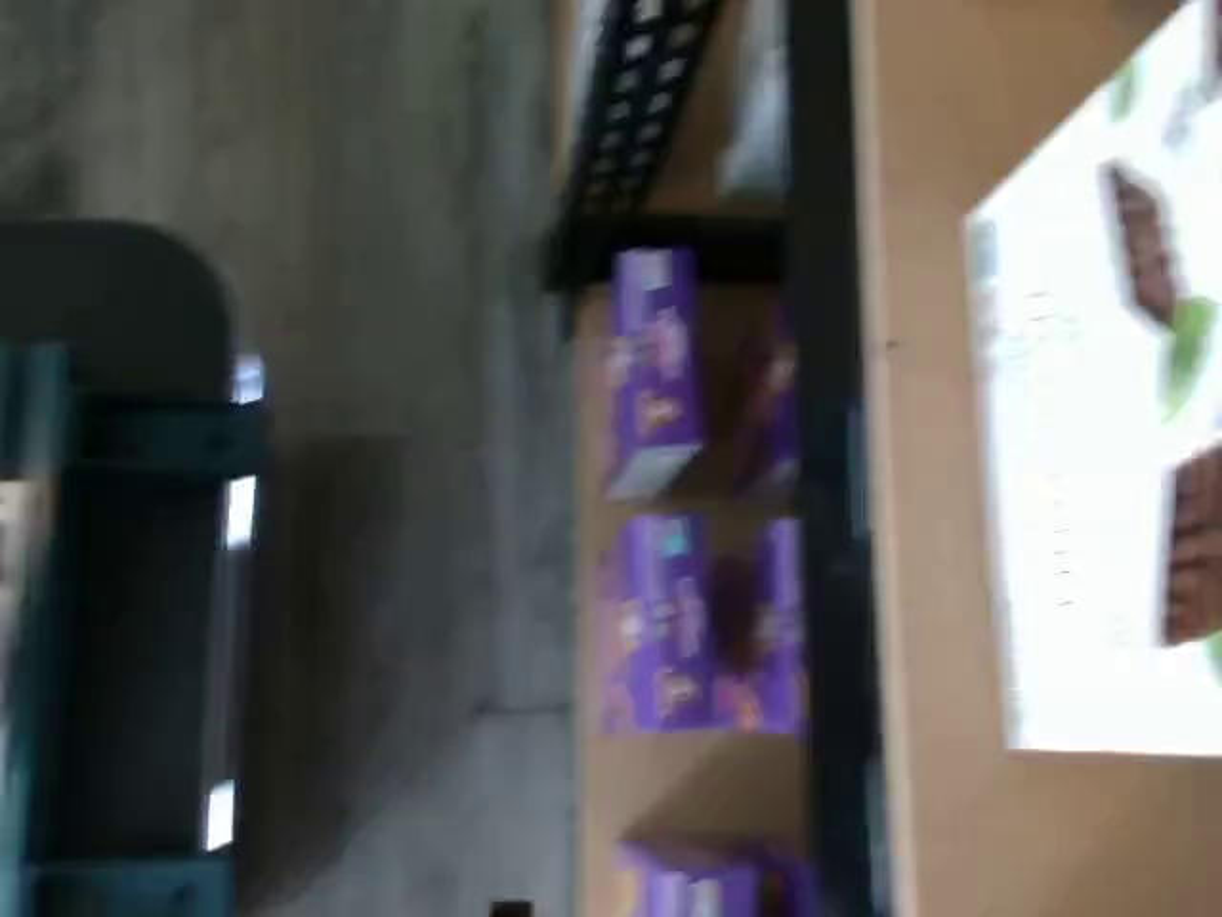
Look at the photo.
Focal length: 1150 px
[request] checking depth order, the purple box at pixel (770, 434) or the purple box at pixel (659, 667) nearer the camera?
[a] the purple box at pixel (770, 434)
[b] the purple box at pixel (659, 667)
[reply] b
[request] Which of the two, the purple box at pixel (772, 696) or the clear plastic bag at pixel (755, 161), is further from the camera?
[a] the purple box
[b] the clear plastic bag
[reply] b
